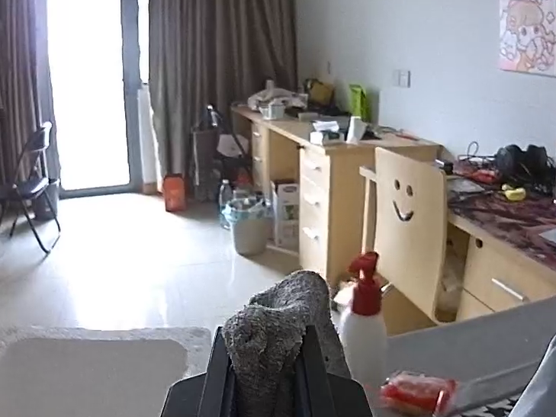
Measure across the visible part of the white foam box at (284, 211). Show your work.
Real size ≈ 38.1 cm
Edges: (284, 182), (284, 248)
Size in pixels = 248 − 182 = 66 px
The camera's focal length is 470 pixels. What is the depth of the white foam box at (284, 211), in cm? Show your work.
Depth = focal length × real size ÷ size in pixels = 470 × 38.1 ÷ 66 = 271.3 cm
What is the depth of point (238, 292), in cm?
227.5
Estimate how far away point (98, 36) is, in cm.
341.2
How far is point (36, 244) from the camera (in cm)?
280.3
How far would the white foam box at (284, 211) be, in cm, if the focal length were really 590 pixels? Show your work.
Depth = focal length × real size ÷ size in pixels = 590 × 38.1 ÷ 66 = 340.6 cm
